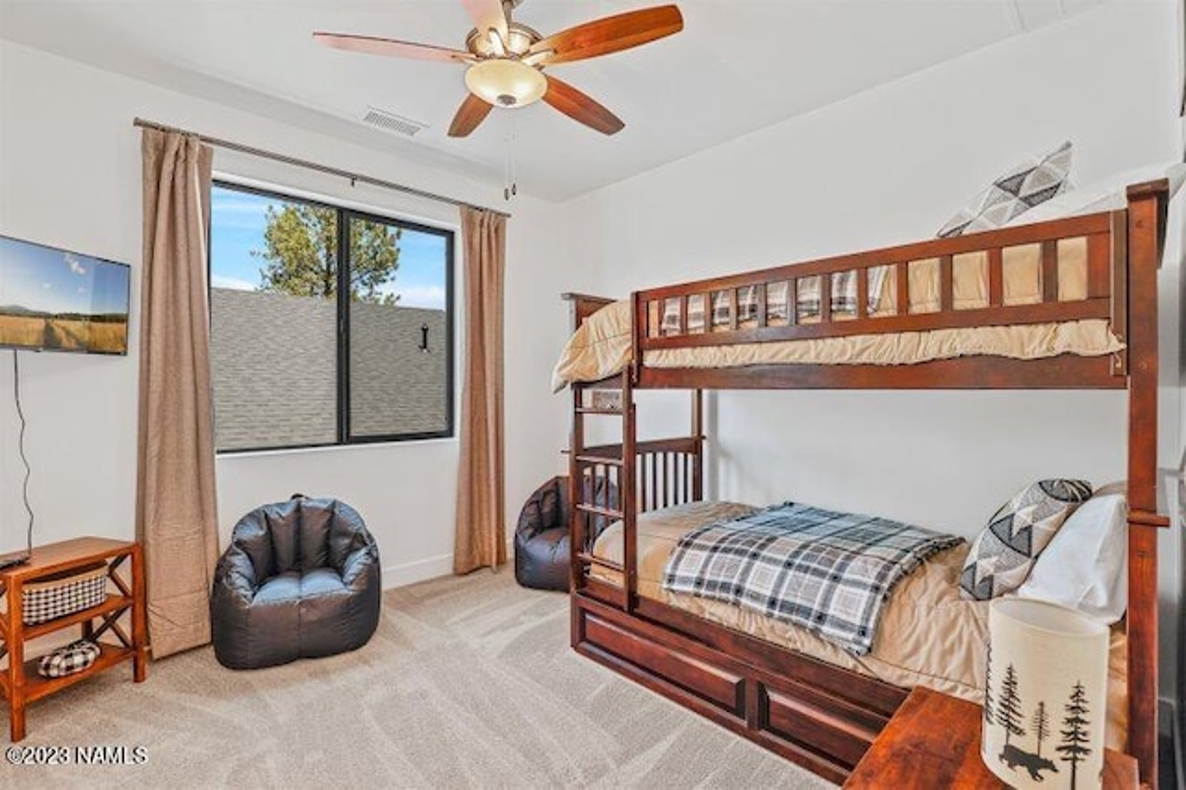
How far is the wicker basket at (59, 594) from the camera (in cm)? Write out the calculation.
Endpoints: (21, 608), (107, 581)
True size ≈ 36.8 cm
Size in pixels = √((107 - 21)² + (608 - 581)²) = 90 px
Focal length ≈ 560 px
Depth = focal length × true size / size in pixels = 560 × 36.8 / 90 = 229.0 cm
